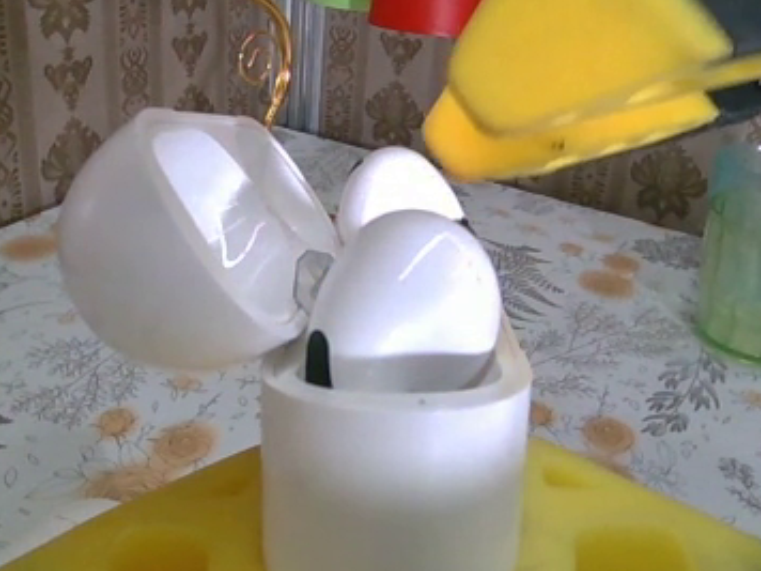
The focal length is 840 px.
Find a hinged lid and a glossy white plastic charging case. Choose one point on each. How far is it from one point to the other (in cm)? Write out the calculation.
Hinged lid: at (182, 238), depth ≈ 5.5 cm
Glossy white plastic charging case: at (385, 527), depth ≈ 5.7 cm
Difference across the image ≈ 2.4 cm
Depth difference = 5.7 - 5.5 = 0.2 cm
Distance = √(difference across the image² + depth difference²) = √(2.4² + 0.2²) = 2.4 cm
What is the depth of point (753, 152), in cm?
59.9
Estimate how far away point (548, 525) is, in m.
0.07
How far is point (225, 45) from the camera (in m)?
0.82
